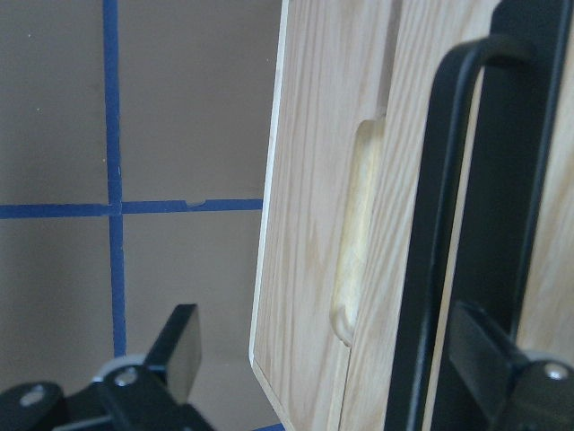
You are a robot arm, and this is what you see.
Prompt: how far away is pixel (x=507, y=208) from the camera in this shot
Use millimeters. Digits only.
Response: 138

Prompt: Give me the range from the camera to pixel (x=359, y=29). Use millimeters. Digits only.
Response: 227

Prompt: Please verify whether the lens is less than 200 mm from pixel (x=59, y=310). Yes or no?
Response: no

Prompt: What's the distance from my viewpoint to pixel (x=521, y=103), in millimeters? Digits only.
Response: 134

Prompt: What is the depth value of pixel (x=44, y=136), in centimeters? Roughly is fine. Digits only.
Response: 30

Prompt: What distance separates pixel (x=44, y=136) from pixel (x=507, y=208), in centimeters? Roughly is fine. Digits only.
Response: 30

